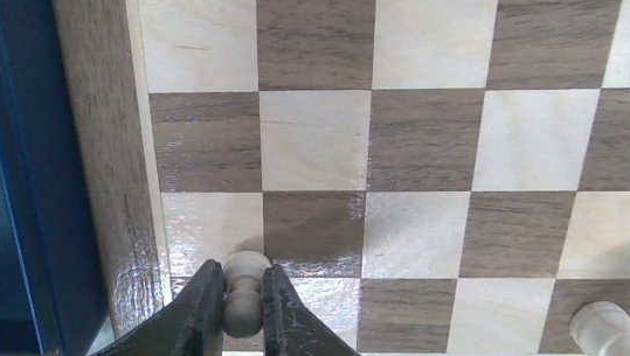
Quick one: depth of the spot at (x=50, y=337) in centimeters? -> Approx. 12.9 cm.
please estimate depth for the spot at (x=406, y=144)
I need it in centimeters. -> Approx. 14.7 cm.
The spot at (x=184, y=176): less than 9.7 cm from camera? Write 1 for yes and 0 for no. -> 0
